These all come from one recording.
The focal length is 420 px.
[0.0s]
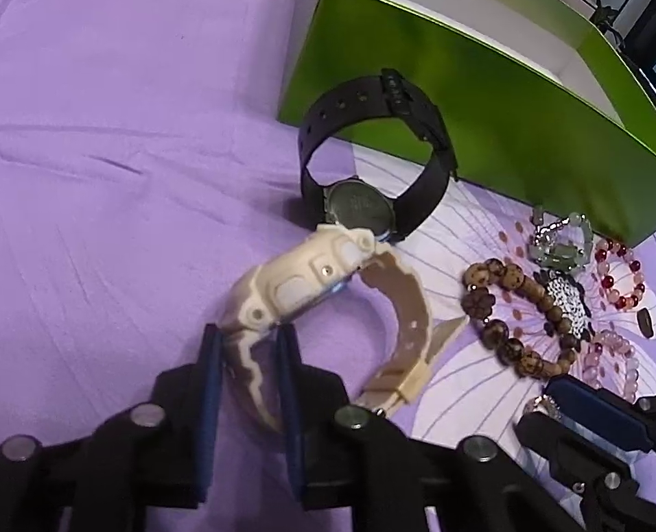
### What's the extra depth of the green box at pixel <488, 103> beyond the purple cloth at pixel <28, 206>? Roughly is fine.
That's about 4 centimeters.

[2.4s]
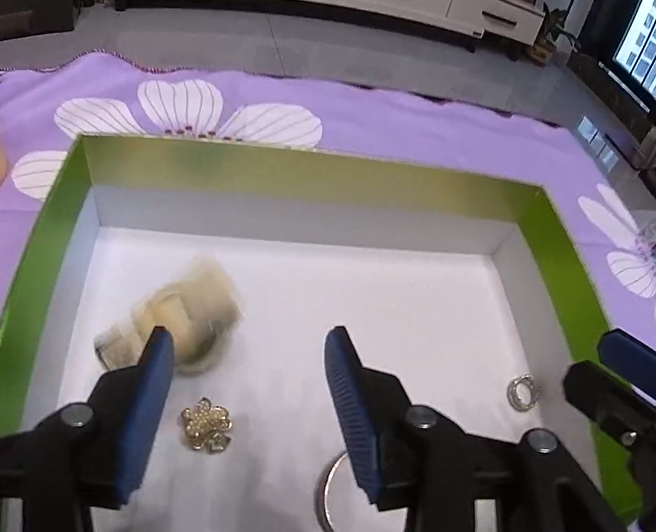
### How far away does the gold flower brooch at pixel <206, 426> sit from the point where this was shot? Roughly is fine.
Its depth is about 17 centimeters.

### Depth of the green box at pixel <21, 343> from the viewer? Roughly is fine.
12 centimeters from the camera.

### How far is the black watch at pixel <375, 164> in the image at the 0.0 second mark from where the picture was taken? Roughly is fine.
About 19 centimeters.

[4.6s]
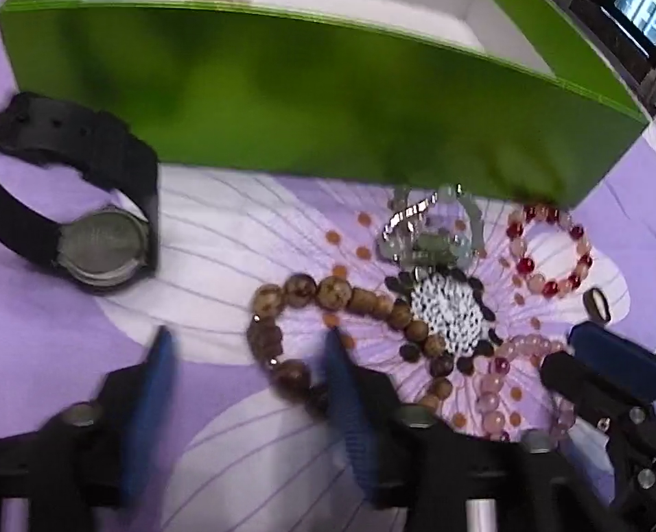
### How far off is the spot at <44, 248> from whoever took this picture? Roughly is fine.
Approximately 12 centimeters.

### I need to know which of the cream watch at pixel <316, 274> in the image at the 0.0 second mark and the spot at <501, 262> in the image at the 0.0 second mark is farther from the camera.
The spot at <501, 262> in the image at the 0.0 second mark is further.

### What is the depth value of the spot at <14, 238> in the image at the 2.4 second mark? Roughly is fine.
Around 20 centimeters.

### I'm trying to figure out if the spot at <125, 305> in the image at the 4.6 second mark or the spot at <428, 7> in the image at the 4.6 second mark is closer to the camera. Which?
That's the spot at <125, 305> in the image at the 4.6 second mark.

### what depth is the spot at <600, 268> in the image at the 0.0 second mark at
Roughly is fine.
I'd estimate 23 centimeters.

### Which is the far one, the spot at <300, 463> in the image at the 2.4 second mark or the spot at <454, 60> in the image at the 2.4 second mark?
The spot at <454, 60> in the image at the 2.4 second mark is further away.

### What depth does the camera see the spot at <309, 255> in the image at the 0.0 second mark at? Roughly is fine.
Its depth is about 11 centimeters.

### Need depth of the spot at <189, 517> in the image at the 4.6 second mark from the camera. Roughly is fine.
10 centimeters.

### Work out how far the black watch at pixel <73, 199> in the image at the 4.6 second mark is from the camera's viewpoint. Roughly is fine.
14 centimeters.

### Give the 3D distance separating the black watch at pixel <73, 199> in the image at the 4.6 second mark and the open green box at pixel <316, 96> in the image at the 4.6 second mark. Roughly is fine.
About 10 centimeters.

